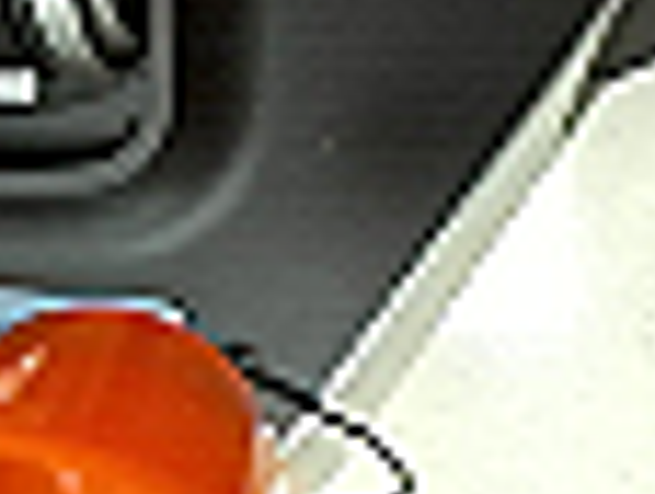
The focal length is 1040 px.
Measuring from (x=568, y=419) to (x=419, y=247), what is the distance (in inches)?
15.04

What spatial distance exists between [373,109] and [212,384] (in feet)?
0.84

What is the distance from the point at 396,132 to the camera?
0.41 metres

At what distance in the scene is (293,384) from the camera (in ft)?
1.36

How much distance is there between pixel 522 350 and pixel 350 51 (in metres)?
0.39

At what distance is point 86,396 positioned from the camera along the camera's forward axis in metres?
0.14

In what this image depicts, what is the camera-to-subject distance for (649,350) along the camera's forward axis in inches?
28.91

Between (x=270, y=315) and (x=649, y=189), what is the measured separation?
38.3 centimetres

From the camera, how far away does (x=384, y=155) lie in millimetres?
408

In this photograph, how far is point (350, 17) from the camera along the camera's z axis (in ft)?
1.34

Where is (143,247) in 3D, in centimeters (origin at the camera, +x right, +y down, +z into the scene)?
(-7.6, 0.0, 42.3)

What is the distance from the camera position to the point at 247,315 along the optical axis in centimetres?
41.7

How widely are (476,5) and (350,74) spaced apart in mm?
53

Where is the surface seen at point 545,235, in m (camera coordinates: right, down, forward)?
(0.143, -0.009, 0.734)

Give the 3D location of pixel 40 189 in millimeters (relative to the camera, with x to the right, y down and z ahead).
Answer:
(-115, -23, 406)

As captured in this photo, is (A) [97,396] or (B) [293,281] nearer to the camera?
(A) [97,396]

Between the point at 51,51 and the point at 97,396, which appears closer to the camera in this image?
the point at 97,396

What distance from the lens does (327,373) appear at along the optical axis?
41.4cm

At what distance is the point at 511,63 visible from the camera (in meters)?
0.40

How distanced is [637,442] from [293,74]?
17.40 inches

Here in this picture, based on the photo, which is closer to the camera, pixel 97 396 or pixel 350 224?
pixel 97 396
